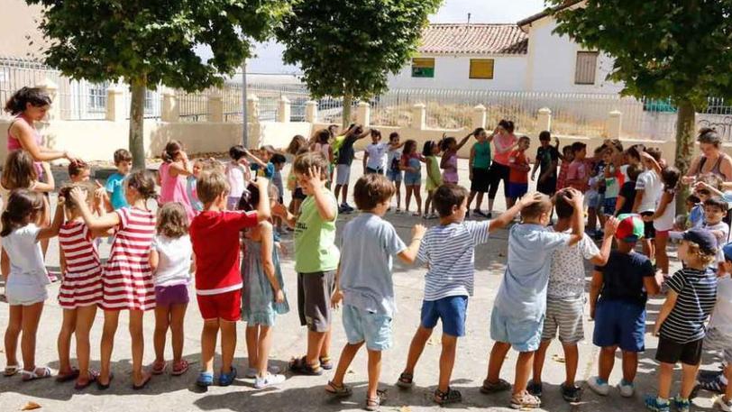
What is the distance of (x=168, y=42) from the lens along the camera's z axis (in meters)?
13.5

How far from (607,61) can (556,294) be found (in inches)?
1266

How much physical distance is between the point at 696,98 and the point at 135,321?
7222mm

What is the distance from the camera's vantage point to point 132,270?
4.39m

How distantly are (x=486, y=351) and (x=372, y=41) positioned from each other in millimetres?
13627

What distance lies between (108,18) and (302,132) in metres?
12.0

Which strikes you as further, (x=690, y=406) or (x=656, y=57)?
(x=656, y=57)

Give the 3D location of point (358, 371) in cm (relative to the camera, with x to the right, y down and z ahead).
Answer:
(-5, 118, 488)

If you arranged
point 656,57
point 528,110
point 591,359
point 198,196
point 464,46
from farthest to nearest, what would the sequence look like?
point 464,46, point 528,110, point 656,57, point 591,359, point 198,196

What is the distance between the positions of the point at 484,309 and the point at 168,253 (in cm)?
325

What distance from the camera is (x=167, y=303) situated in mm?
4542

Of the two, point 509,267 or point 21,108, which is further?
point 21,108

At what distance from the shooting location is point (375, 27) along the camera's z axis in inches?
712

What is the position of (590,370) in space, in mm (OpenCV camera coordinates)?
(1654, 1213, 5036)

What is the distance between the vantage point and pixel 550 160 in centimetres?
1025

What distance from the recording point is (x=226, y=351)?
4.52 m

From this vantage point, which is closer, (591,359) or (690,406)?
(690,406)

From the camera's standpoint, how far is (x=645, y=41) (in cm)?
834

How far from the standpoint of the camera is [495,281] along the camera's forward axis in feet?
25.1

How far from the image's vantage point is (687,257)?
4200 mm

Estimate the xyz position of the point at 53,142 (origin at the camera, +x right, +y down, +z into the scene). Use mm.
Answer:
(-7173, -1449, 15914)

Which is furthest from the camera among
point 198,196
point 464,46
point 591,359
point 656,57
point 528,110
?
point 464,46

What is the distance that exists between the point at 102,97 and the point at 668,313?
652 inches
